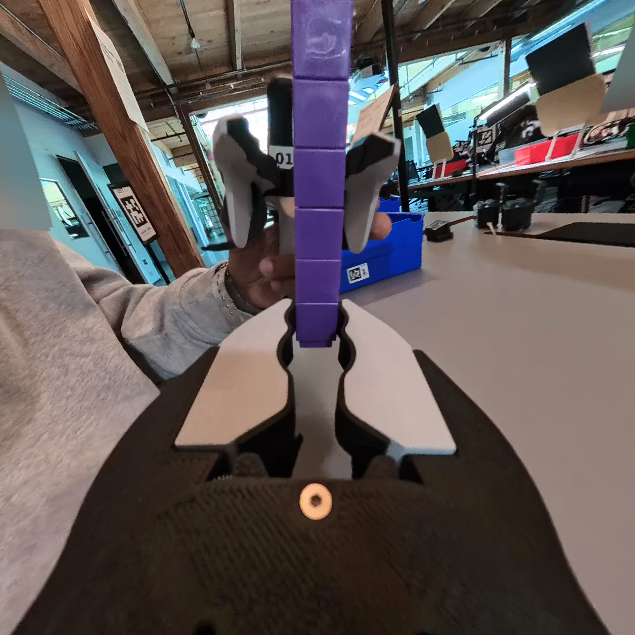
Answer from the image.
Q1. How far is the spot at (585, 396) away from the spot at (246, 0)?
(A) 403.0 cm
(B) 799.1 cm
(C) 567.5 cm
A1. (C) 567.5 cm

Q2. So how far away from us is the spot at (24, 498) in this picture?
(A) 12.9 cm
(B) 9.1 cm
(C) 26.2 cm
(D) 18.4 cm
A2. (D) 18.4 cm

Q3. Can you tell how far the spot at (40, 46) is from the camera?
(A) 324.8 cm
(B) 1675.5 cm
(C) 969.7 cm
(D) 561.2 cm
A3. (A) 324.8 cm

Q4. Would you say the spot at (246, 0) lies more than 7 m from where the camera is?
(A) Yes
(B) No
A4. (B) No

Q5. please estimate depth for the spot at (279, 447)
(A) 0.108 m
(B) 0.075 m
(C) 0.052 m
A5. (B) 0.075 m

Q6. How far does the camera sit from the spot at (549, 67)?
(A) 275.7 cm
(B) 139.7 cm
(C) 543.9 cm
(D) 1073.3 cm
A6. (B) 139.7 cm

